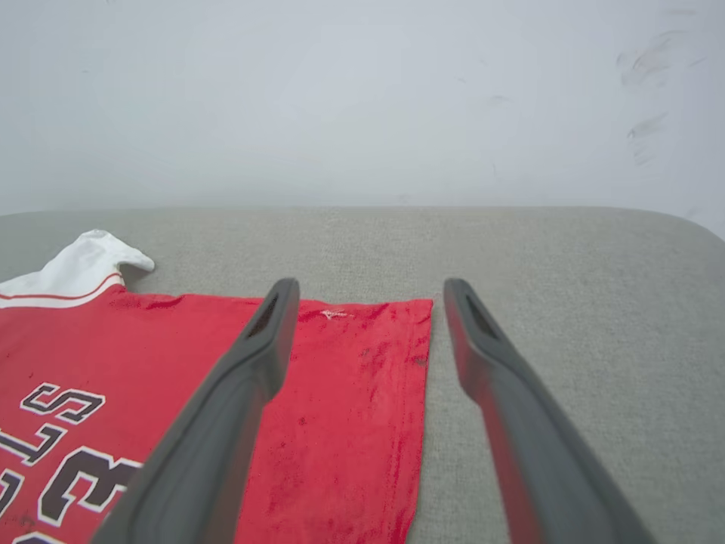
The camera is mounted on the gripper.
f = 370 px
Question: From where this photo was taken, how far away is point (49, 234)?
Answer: 492 mm

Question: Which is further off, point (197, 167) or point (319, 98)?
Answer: point (197, 167)

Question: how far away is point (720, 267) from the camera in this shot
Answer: 314 mm

